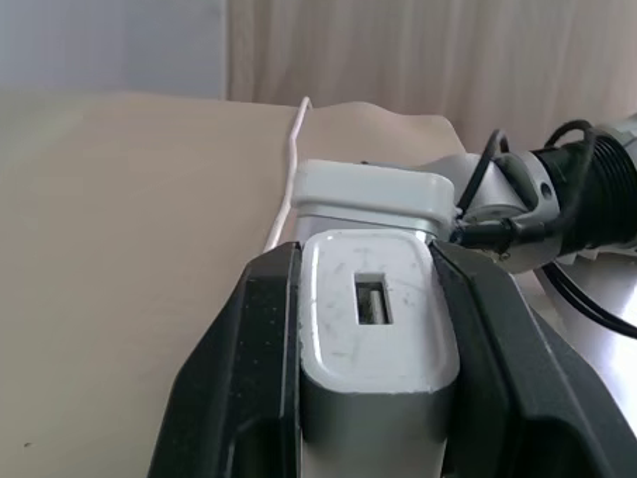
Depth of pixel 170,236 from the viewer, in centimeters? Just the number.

37.8

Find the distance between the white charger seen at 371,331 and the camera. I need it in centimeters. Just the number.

7.8

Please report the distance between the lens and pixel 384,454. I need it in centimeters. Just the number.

7.6

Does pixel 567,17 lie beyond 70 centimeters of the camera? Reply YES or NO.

YES.

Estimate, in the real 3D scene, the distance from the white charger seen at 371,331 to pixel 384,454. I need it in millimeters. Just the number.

17

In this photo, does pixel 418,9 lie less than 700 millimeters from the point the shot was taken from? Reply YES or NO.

NO.

